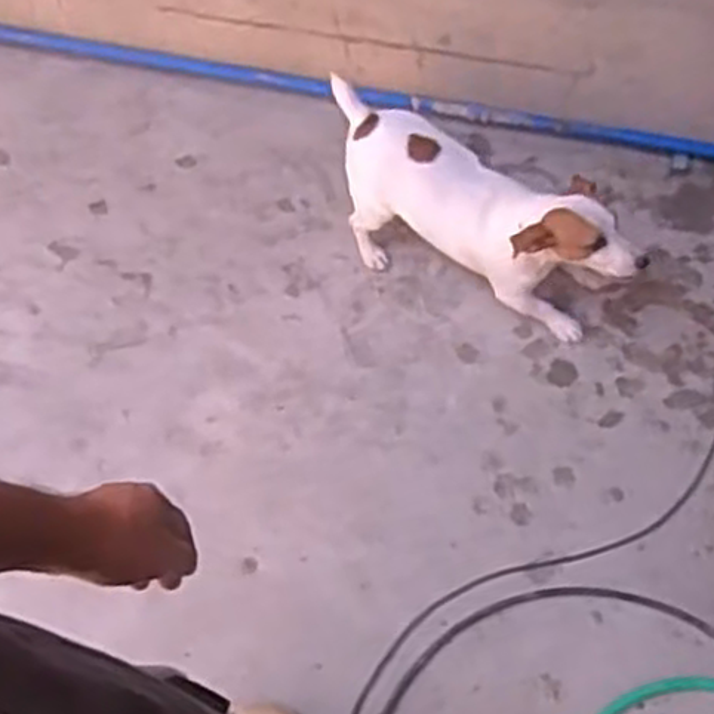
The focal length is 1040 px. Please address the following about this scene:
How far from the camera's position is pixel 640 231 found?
5.807 ft

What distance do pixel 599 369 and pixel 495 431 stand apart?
7.94 inches

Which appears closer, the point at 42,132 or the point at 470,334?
the point at 470,334

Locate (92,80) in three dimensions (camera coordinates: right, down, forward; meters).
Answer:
(-0.477, -0.497, 1.941)

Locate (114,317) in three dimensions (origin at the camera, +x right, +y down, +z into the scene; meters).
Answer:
(-0.399, -0.062, 1.744)

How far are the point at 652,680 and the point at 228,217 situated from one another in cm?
101.6

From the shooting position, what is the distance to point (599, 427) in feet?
5.28

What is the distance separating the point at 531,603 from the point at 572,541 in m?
0.12

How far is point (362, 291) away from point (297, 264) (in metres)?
0.12

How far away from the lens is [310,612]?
1.49 meters

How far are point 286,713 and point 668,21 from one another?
1.16 metres

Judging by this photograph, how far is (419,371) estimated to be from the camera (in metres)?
1.68

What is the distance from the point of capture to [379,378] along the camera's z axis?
1665 mm

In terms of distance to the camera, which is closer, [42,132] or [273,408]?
[273,408]

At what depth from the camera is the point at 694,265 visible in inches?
68.09

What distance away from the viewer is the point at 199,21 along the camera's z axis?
72.24 inches

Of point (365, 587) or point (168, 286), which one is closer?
point (365, 587)

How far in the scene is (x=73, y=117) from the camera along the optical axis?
192.0 cm

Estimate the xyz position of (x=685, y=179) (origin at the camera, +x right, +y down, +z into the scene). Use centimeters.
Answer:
(56.7, -30.2, 180.3)

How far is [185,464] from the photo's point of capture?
1.60 metres

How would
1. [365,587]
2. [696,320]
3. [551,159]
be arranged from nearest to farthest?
[365,587] → [696,320] → [551,159]

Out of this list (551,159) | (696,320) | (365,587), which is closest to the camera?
(365,587)

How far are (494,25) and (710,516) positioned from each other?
0.84 metres
